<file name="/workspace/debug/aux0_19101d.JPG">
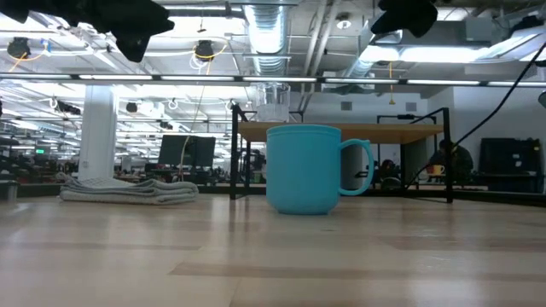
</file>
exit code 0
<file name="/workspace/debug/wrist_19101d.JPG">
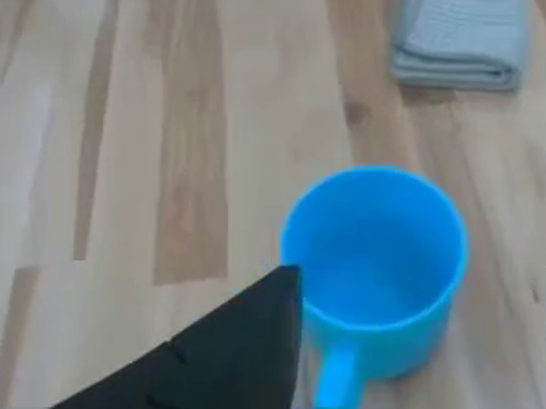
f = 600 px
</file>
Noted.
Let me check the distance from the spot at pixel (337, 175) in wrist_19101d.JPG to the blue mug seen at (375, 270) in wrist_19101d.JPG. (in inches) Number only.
3

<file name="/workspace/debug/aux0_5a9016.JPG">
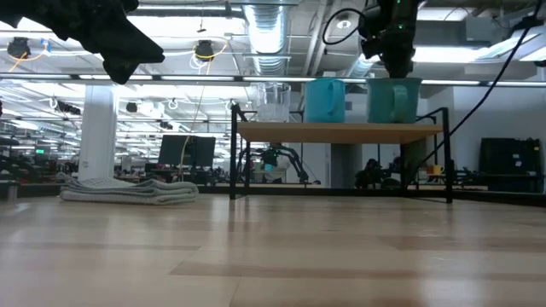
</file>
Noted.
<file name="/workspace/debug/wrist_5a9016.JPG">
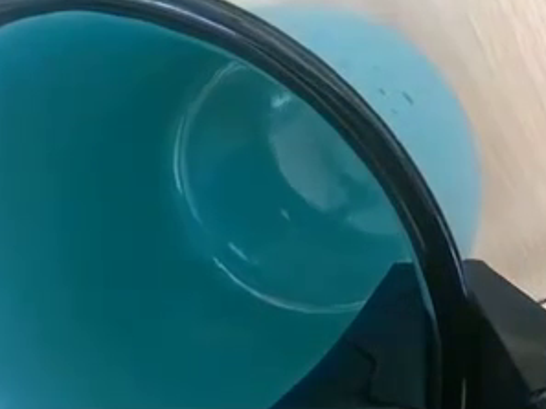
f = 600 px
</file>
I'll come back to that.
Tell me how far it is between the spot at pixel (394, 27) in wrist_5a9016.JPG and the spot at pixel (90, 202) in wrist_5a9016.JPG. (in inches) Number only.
4

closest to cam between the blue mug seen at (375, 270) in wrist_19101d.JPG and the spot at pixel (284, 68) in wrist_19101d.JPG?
blue mug seen at (375, 270) in wrist_19101d.JPG

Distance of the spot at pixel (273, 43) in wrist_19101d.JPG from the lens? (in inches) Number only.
19

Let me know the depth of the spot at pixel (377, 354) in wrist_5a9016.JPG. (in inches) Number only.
3

